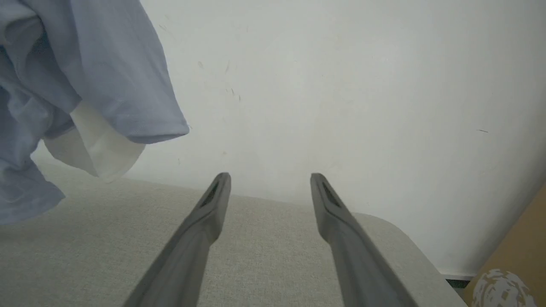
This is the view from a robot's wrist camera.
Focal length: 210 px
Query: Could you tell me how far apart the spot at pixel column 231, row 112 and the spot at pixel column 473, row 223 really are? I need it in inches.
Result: Close to 32.7 inches.
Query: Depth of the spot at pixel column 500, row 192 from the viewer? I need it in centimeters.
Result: Somewhere near 60.6 centimeters.
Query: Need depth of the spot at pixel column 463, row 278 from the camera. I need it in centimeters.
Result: It's about 72.3 centimeters away.
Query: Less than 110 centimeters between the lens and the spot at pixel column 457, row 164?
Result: Yes.
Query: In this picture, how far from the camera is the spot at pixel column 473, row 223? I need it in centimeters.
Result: Around 65.2 centimeters.
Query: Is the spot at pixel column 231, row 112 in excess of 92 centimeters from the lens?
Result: No.
